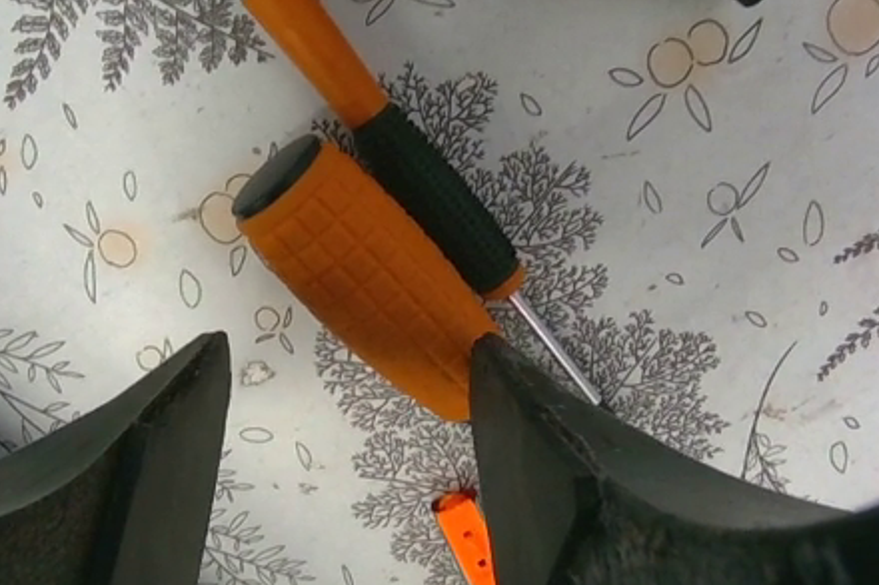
- Estimate how much forward motion is left before the fingertips draw even with the handle at pixel [328, 230].
- 0.009 meters.
- Find the left/right offset of the handle at pixel [328, 230] relative to the tips of the gripper.
- 0.003 meters left.
